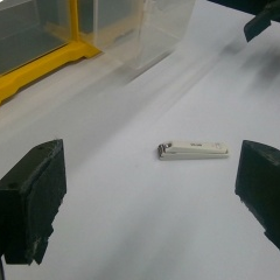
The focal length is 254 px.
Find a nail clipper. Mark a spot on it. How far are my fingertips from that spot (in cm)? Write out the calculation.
Where the fingertips would meet: pixel (151, 157), depth ~ 11.4 cm
Nail clipper: pixel (192, 149), depth ~ 24.3 cm
Ahead = object depth - fingertip depth = 24.3 - 11.4 = 12.9 cm
Right of the fingertips ~ 5.1 cm
Down from the fingertips ~ 0.2 cm
Straight-line distance = sqrt(ahead**2 + right**2 + down**2) = sqrt(12.9**2 + 5.1**2 + 0.2**2) = 13.9 cm
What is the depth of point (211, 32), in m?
0.432
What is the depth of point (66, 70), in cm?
32.5
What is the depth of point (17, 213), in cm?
6.7
